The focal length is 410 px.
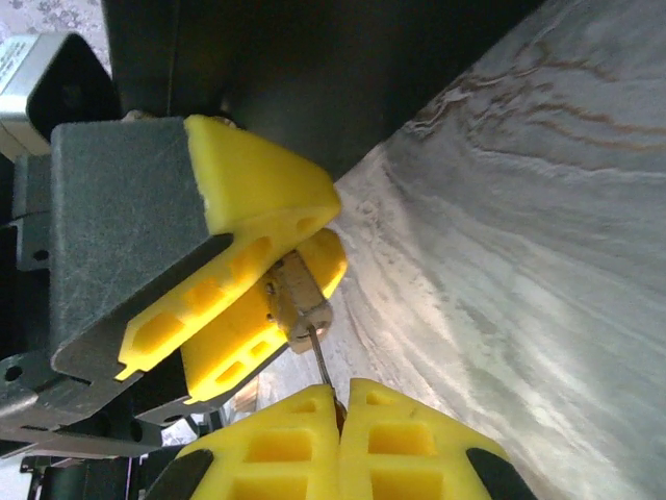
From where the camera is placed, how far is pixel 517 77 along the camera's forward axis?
9.0 centimetres

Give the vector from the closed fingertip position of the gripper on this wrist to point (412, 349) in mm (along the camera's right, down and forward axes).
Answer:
(22, -7, 25)

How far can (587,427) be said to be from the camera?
0.227 feet

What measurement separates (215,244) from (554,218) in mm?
66

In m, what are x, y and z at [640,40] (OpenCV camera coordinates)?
(0.050, -0.035, 0.066)

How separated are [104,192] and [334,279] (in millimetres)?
66

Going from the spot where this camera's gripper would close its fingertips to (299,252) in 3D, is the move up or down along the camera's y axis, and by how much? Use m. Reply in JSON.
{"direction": "up", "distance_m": 0.035}

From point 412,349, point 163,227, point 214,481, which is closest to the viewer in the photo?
point 214,481

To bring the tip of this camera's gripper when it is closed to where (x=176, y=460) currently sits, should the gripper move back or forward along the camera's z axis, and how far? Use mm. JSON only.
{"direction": "back", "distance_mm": 31}

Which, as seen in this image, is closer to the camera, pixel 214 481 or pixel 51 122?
pixel 214 481

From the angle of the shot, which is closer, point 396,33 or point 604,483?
point 604,483

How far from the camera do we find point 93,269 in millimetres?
75

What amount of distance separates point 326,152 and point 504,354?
0.097 meters

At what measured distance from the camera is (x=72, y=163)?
87 millimetres

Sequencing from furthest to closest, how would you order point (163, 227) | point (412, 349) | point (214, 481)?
point (412, 349)
point (163, 227)
point (214, 481)

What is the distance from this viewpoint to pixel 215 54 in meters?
0.098

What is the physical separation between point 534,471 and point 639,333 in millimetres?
34

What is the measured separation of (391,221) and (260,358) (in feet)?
0.201

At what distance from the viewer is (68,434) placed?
88 mm

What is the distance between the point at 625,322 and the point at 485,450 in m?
0.031

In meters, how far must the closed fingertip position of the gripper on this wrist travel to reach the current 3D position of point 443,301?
0.038

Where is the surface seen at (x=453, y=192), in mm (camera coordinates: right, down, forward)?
(31, -15, 107)

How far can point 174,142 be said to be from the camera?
0.090 metres

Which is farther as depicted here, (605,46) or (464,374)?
(464,374)

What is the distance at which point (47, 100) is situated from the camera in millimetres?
124

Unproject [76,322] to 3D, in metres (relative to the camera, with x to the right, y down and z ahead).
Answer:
(-0.044, 0.012, 0.069)

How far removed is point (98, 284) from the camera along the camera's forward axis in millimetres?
73
